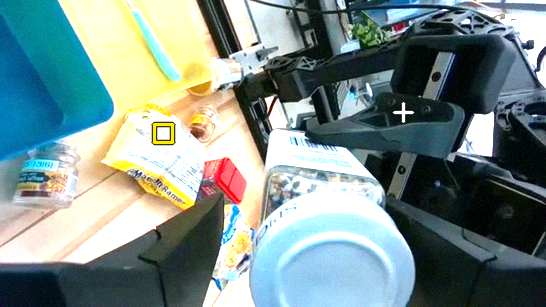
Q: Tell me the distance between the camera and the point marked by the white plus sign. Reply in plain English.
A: 166mm.
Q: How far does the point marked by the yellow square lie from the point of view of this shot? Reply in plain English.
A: Depth: 354mm.
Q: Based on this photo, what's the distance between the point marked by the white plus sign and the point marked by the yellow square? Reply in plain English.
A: My estimate is 290mm.
